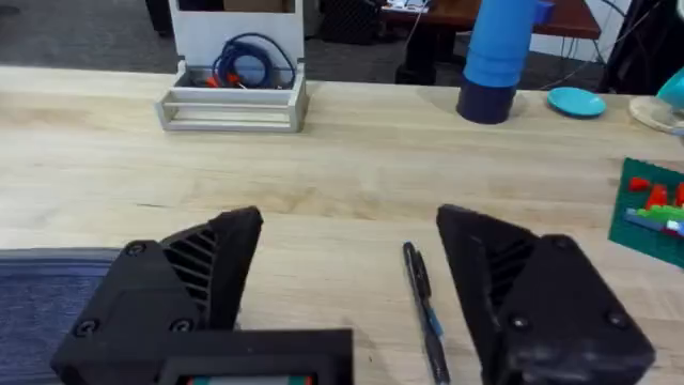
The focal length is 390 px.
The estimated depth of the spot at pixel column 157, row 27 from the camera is 124.7 inches.
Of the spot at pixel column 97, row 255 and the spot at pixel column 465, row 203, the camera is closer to the spot at pixel column 97, row 255.
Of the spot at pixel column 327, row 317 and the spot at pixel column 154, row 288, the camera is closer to the spot at pixel column 154, row 288.
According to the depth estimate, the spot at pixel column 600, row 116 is 22.2 inches from the camera.
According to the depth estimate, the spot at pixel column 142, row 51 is 117.5 inches from the camera.
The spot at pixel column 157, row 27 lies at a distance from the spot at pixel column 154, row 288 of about 143.1 inches.
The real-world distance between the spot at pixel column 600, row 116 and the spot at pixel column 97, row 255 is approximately 24.8 inches.
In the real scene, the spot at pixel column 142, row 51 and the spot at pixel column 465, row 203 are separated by 127.7 inches, point to point.
